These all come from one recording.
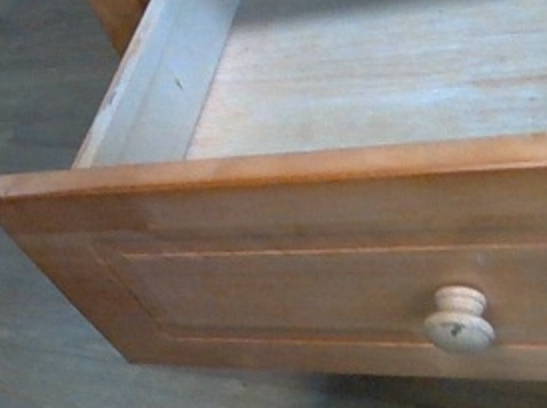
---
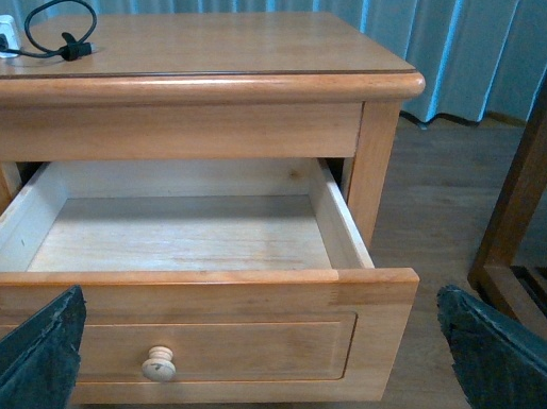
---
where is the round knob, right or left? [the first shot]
Right
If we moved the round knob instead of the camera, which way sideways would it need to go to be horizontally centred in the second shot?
Right
